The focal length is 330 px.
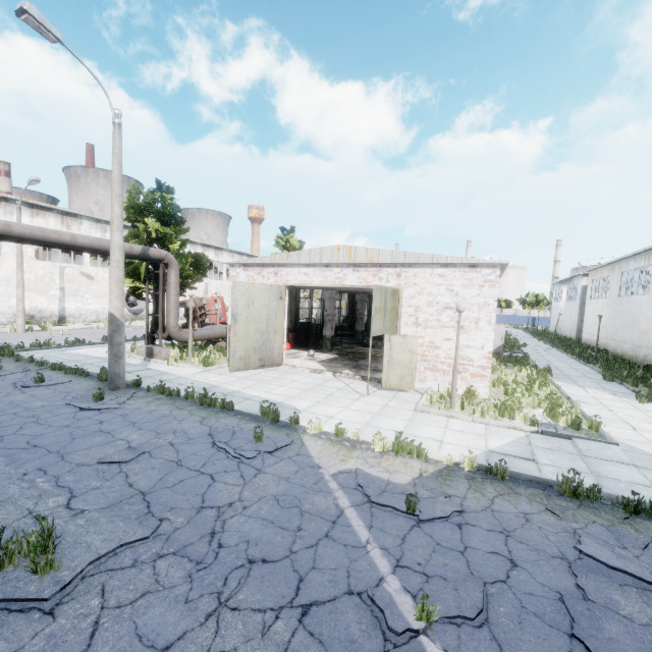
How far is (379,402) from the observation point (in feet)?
36.0

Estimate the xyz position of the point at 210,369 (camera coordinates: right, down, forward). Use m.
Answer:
(-5.14, 1.92, 14.48)

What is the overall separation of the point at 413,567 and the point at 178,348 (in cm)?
1755

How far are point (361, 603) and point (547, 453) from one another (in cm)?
634

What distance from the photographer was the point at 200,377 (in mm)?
13117

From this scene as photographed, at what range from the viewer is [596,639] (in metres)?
3.32

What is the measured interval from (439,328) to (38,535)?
39.7 ft

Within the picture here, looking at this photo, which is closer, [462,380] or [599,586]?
[599,586]

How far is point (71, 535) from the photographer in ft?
14.3

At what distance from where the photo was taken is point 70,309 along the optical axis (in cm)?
2936

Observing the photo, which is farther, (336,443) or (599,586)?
(336,443)

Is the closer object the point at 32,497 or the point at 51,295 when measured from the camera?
the point at 32,497

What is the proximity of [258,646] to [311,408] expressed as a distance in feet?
23.0

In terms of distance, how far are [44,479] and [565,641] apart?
7.70 meters

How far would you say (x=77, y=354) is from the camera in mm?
16500

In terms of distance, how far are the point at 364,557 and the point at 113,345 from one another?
10.1 metres

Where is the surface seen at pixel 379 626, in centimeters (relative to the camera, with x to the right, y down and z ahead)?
(55, 311, 338)

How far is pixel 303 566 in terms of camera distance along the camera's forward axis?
13.4 feet

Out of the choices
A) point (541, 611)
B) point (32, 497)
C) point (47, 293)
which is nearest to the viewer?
point (541, 611)

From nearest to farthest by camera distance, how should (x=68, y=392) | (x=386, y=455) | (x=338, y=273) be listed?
(x=386, y=455)
(x=68, y=392)
(x=338, y=273)

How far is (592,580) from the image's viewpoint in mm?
4062

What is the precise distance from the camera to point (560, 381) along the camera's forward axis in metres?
15.9

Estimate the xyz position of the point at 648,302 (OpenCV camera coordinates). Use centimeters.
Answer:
(2199, -163, 2223)
